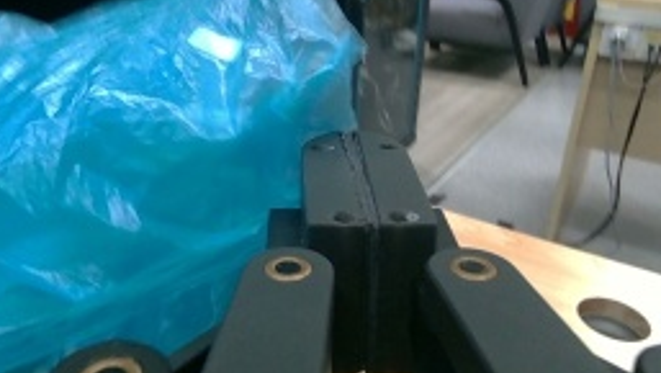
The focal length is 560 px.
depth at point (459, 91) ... 123.6 inches
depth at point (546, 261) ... 19.9 inches
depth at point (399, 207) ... 3.4 inches
